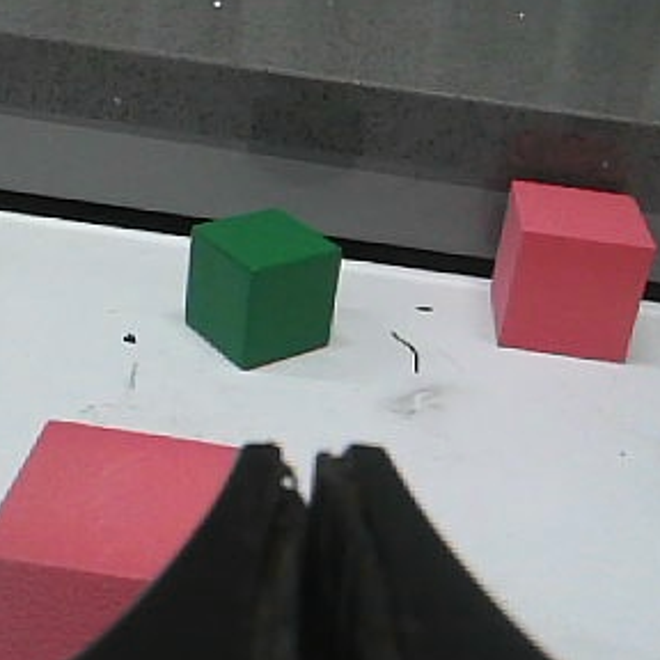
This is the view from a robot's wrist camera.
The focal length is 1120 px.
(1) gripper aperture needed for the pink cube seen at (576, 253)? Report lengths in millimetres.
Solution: 70 millimetres
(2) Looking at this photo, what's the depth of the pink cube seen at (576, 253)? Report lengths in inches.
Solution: 19.5 inches
